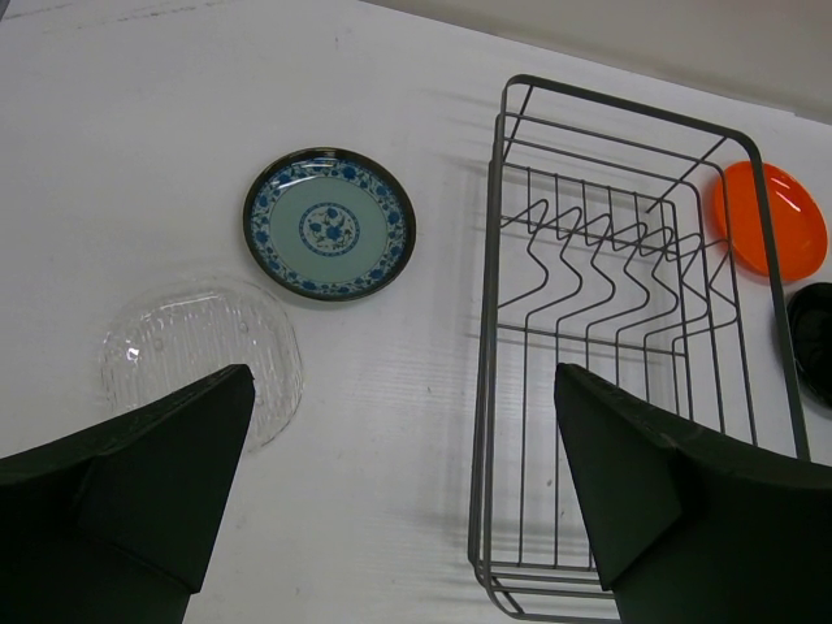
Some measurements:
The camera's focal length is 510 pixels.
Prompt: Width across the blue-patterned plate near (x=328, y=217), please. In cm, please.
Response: 15 centimeters

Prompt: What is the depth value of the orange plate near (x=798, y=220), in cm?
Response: 59 centimeters

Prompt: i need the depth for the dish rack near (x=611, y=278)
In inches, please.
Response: 20 inches

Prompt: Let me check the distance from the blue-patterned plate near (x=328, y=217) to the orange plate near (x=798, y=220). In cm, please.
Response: 55 centimeters

